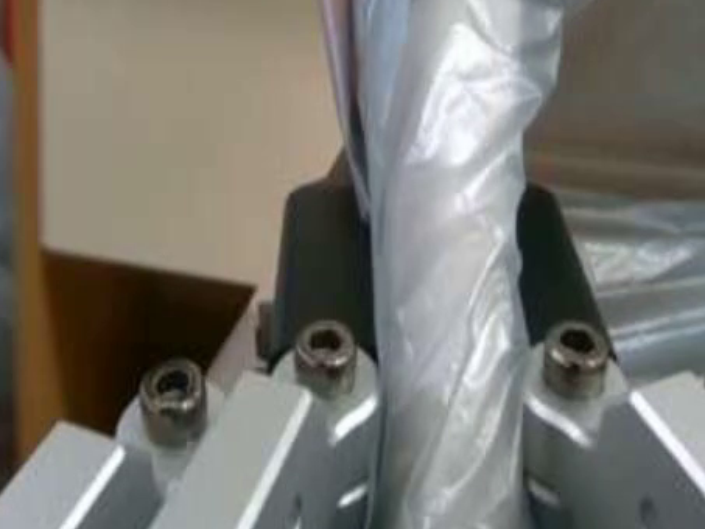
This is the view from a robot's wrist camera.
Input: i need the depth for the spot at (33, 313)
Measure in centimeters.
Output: approx. 38.8 centimetres
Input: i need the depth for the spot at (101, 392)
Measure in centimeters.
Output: approx. 53.3 centimetres
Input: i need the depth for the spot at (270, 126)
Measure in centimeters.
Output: approx. 34.8 centimetres
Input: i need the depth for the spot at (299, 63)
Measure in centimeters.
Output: approx. 33.6 centimetres
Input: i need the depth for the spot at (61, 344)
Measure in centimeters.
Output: approx. 42.5 centimetres
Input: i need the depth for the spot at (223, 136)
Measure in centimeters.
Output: approx. 35.0 centimetres
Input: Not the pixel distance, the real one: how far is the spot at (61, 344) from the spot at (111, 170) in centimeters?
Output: approx. 10.6 centimetres
